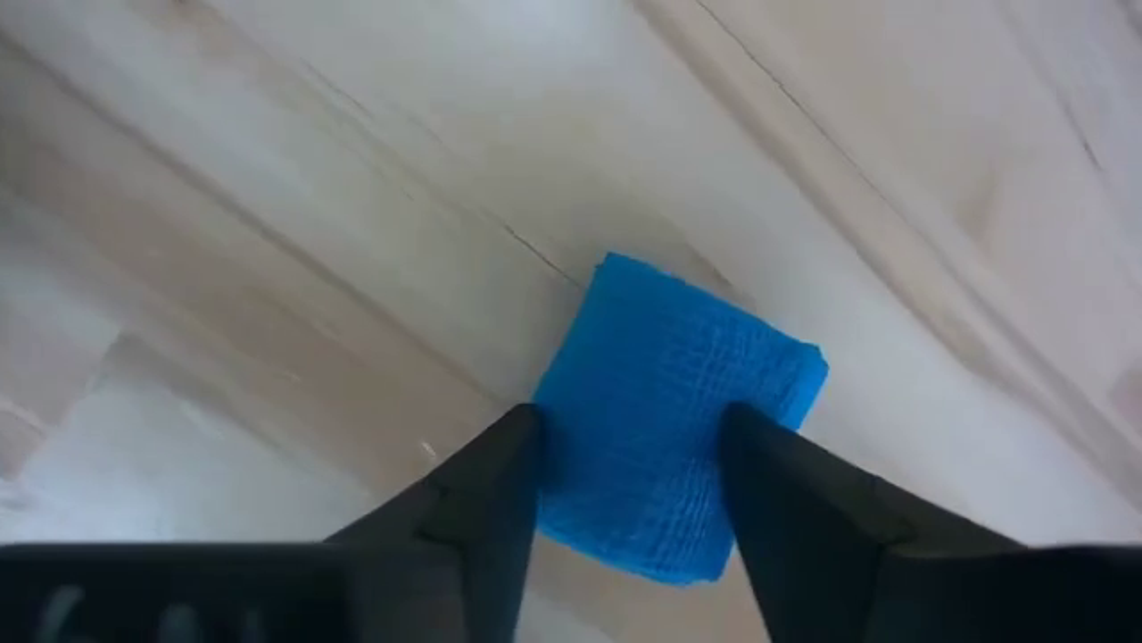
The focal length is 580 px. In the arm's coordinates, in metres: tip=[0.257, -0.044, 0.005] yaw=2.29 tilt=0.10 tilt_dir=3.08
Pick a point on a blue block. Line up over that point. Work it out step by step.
Blue block: pixel (687, 402)
Going straight down, the gripper lands at: (628, 422)
Offset right in the image ≈ 0.009 m
Offset up in the image ≈ 0.008 m
Image right, in the arm's axes = (cos(yaw), sin(yaw)) = (cos(2.29), sin(2.29)) = (-0.659, 0.752)
Image up, in the arm's axes = (-sin(yaw), cos(yaw)) = (-0.752, -0.659)
Move = offset right · image right + offset up · image up = 0.009 · (-0.659, 0.752) + 0.008 · (-0.752, -0.659) = (-0.012, 0.001) m
New position = tip + move = (0.257, -0.044) + (-0.012, 0.001) = (0.245, -0.043) m
Distance to move = √((-0.012)² + 0.001²) = 0.012 m
Lined up to begin with (within 0.02 m)? 0.012 < 0.02, so yes
